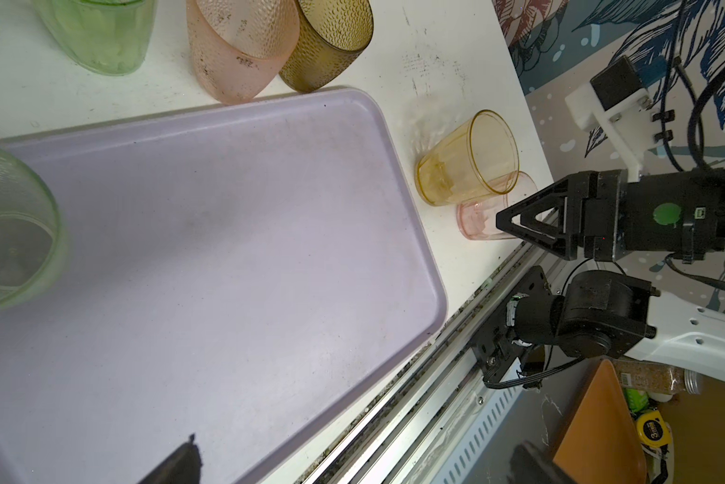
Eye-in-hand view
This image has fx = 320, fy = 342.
Q: From the camera's view, which side of the gripper is the short amber-brown tumbler near (470, 167) not on, left or right?
A: left
Q: From the camera's view, is it false that the short amber-brown tumbler near (470, 167) is to the left of the gripper?
A: yes
